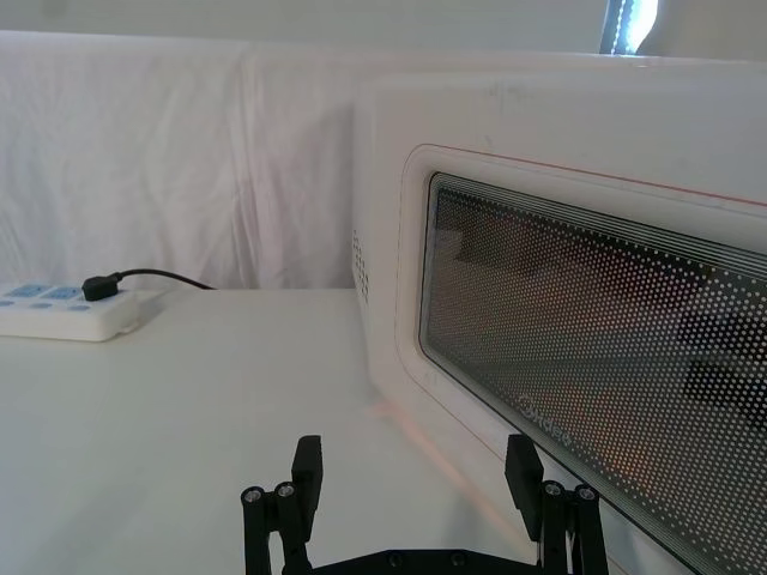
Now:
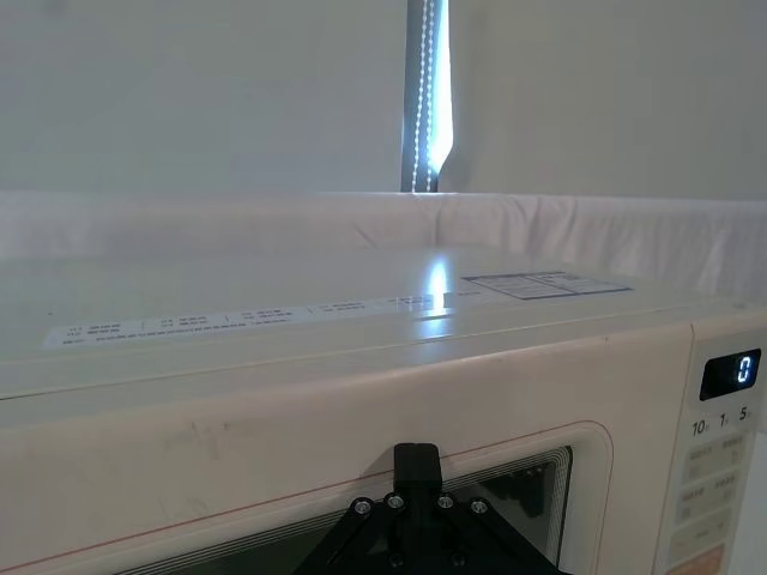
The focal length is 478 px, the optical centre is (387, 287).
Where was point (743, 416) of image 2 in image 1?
out of view
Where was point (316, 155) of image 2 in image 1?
[527, 33]
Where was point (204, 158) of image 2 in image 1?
[438, 35]
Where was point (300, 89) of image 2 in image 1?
out of view
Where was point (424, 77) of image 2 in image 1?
out of view
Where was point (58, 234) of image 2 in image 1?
[373, 72]
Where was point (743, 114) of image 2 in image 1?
out of view
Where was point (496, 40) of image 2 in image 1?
out of view
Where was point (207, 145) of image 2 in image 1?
[442, 24]
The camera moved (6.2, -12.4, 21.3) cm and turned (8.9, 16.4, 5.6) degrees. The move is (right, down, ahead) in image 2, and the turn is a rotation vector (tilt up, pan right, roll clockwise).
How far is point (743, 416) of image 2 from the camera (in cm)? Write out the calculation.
Match in image 1: out of view, so can't triangulate
Estimated depth ≈ 27.4 cm
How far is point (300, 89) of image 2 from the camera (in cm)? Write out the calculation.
Match in image 1: out of view, so can't triangulate
Estimated depth ≈ 69.1 cm
